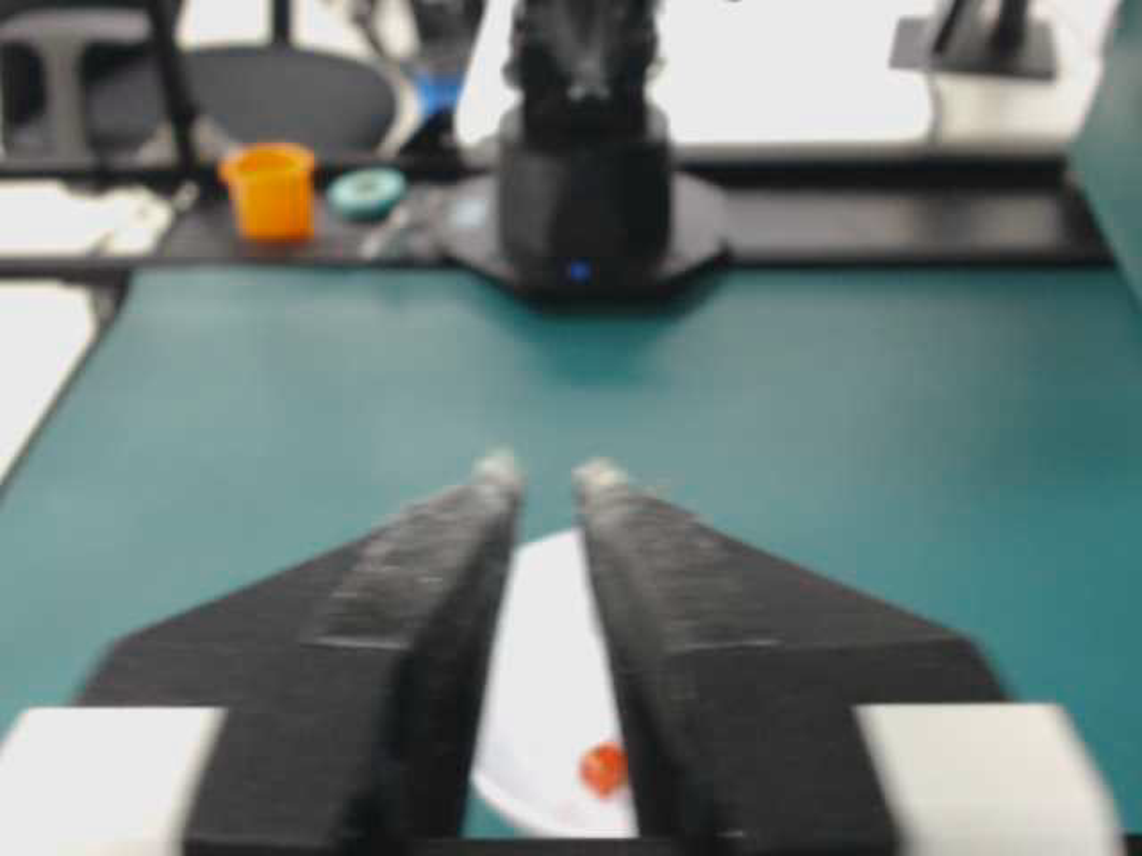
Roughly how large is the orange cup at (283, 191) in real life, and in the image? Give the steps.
Physical span: about 6.0 cm
Endpoints: (229, 191), (313, 191)
Span in pixels = 313 - 229 = 84 px
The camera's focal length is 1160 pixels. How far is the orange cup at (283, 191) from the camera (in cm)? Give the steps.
Depth = focal length * physical span / span in pixels = 1160 * 6.0 / 84 = 82.9 cm
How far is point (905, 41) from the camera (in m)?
1.336
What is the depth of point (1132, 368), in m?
0.732
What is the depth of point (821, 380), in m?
0.718
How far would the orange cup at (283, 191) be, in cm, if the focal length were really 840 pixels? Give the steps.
Depth = focal length * physical span / span in pixels = 840 * 6.0 / 84 = 60.0 cm
